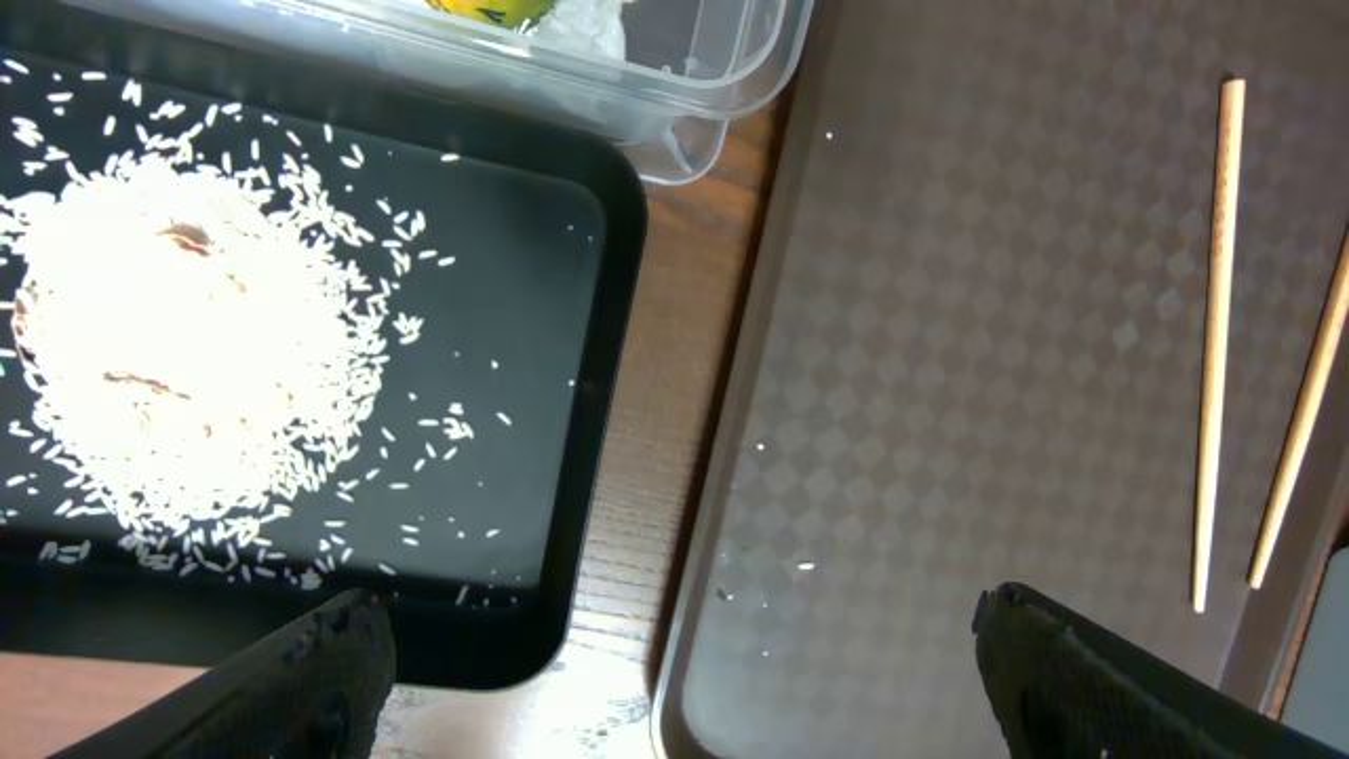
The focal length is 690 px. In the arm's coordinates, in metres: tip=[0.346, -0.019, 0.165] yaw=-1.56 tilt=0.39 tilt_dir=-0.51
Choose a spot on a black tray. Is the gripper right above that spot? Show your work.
Black tray: at (536, 207)
Going straight down, the gripper lands at: (588, 418)
Offset right in the image ≈ -0.018 m
Offset up in the image ≈ 0.077 m
Image right, in the arm's axes = (cos(yaw), sin(yaw)) = (cos(-1.56), sin(-1.56)) = (0.011, -1.000)
Image up, in the arm's axes = (-sin(yaw), cos(yaw)) = (1.000, 0.011)
Move = offset right × image right + offset up × image up = -0.018 × (0.011, -1.000) + 0.077 × (1.000, 0.011) = (0.077, 0.019) m
Goal = tip + move = (0.346, -0.019) + (0.077, 0.019) = (0.423, 0.000) m
Distance to move = √(0.077² + 0.019²) = 0.079 m
Lined up (within 0.02 m)? 0.079 ≥ 0.02, so no
